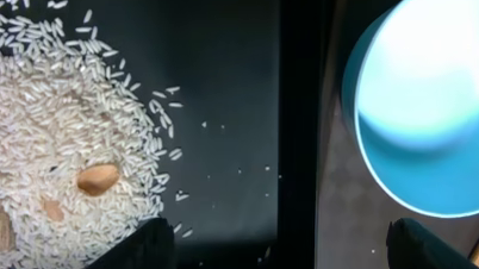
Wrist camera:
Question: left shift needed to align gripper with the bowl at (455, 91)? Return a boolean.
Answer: False

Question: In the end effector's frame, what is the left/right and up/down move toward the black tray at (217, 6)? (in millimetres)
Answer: 31 left; 30 up

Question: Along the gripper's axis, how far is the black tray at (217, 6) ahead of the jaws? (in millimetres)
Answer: 126

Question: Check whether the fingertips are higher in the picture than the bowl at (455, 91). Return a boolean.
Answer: False

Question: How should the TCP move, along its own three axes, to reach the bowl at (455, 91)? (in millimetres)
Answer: 107 right; 24 down; 142 forward

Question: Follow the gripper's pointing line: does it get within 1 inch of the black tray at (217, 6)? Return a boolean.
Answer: False

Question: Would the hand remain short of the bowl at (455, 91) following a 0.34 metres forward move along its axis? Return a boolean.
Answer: False

